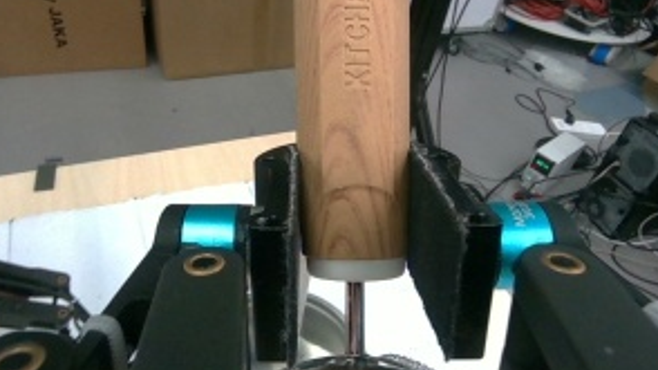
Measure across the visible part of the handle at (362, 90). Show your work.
Physical size ≈ 2.1 cm
Opposite edges: (298, 90), (406, 90)
Apparent size = 406 - 298 = 108 px
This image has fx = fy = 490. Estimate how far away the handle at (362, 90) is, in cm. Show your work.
Distance from the camera = focal length · physical size / apparent size = 490 · 2.1 / 108 = 9.5 cm
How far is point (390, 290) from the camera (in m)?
0.48
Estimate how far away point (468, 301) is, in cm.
7.5
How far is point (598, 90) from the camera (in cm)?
228.7
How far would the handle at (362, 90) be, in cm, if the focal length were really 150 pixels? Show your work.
Distance from the camera = focal length · physical size / apparent size = 150 · 2.1 / 108 = 2.9 cm
